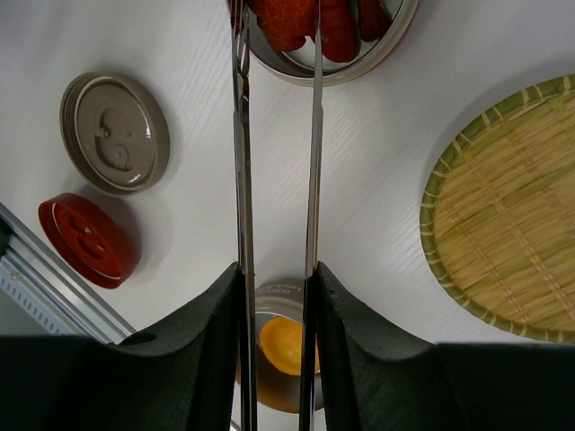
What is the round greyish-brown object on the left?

It is a round lid.

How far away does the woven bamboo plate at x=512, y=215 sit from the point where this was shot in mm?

I'd estimate 236 millimeters.

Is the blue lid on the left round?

There is no blue lid on the left; the round lids there are red and greyish-brown.

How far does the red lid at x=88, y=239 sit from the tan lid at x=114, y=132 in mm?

It comes to 129 millimeters.

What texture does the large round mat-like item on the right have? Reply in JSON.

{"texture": "woven"}

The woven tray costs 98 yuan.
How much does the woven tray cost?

98 yuan

